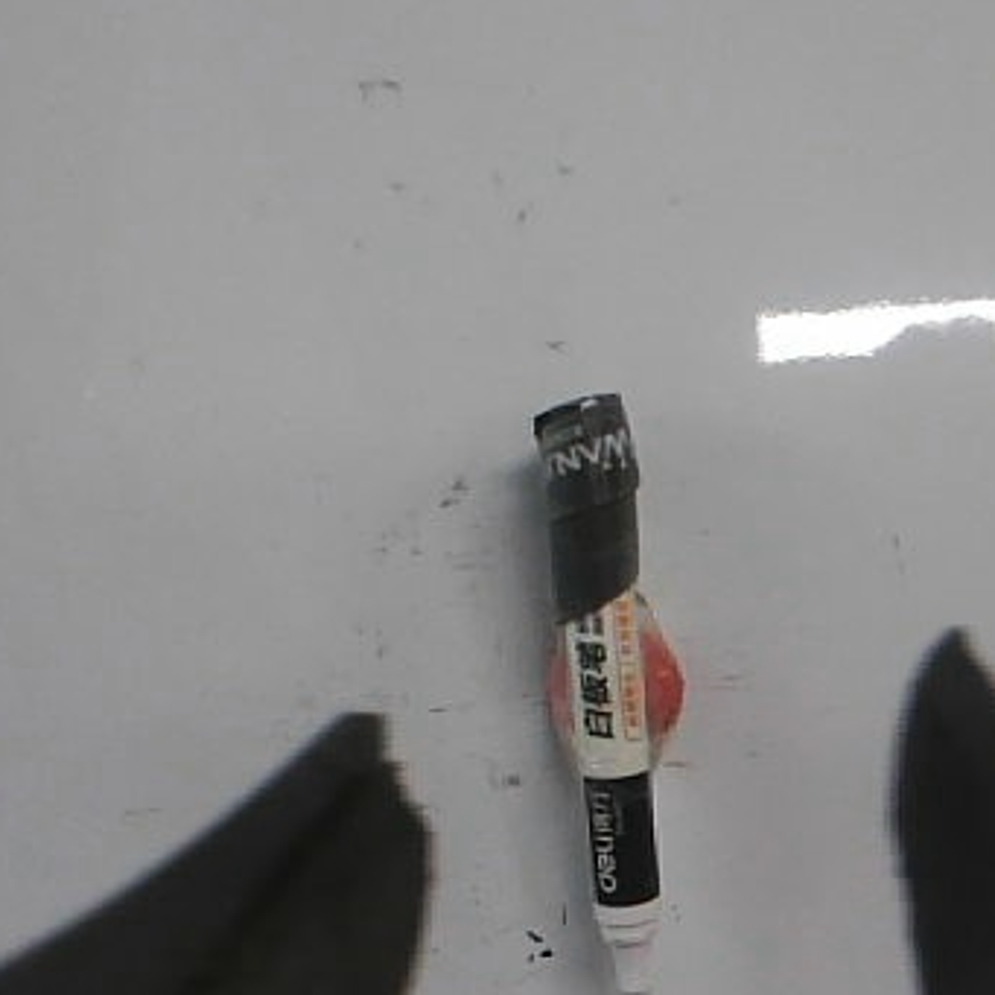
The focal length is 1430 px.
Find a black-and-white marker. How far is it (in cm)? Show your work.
Position in the image: (599, 695)
Edges: (558, 718), (645, 711)
Apparent span = √((645 - 558)² + (718 - 711)²) = 87 px
Actual span ≈ 2.0 cm
Distance from the camera = focal length × actual span / apparent span = 1430 × 2.0 / 87 = 32.9 cm
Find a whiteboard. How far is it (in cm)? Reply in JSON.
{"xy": [80, 290], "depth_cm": 32.9}
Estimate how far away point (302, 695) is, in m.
0.33
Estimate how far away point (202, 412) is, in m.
0.33
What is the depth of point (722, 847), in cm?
33.5
